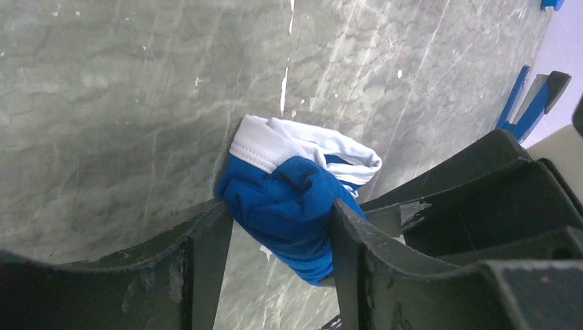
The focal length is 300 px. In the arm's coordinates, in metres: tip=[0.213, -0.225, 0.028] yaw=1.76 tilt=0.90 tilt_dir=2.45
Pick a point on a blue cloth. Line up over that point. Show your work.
Blue cloth: at (280, 202)
Spot straight below the gripper: (278, 201)
Offset right in the image ~ -0.007 m
Offset up in the image ~ 0.005 m
Image right, in the arm's axes = (cos(yaw), sin(yaw)) = (cos(1.76), sin(1.76)) = (-0.188, 0.982)
Image up, in the arm's axes = (-sin(yaw), cos(yaw)) = (-0.982, -0.188)
Move = offset right * image right + offset up * image up = -0.007 * (-0.188, 0.982) + 0.005 * (-0.982, -0.188) = (-0.004, -0.008) m
Target = tip + move = (0.213, -0.225) + (-0.004, -0.008) = (0.209, -0.233) m
Distance to move = sqrt((-0.004)**2 + (-0.008)**2) = 0.009 m
Lined up to begin with (within 0.02 m)? 0.009 < 0.02, so yes
